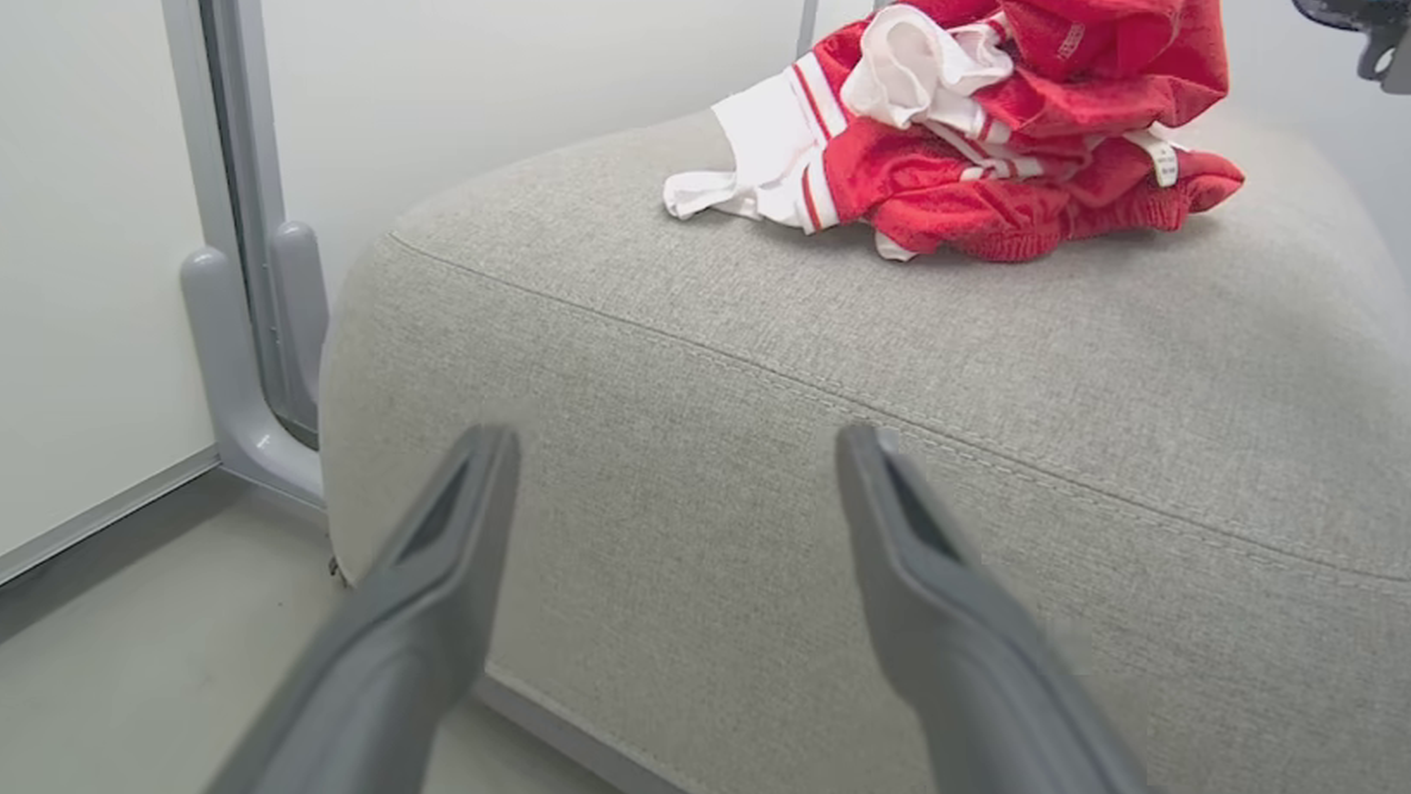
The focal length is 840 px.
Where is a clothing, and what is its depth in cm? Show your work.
Location: (961, 121)
Edge pixels: (732, 145), (1223, 43)
Span in the image = √((1223 - 732)² + (145 - 43)²) = 501 px
True span ≈ 22.8 cm
Distance = focal length · true span / span in the image = 840 · 22.8 / 501 = 38.2 cm
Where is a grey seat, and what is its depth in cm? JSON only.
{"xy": [1168, 397], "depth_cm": 30.6}
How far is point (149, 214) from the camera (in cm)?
57.5
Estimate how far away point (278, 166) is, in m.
0.657
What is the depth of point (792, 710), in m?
0.351
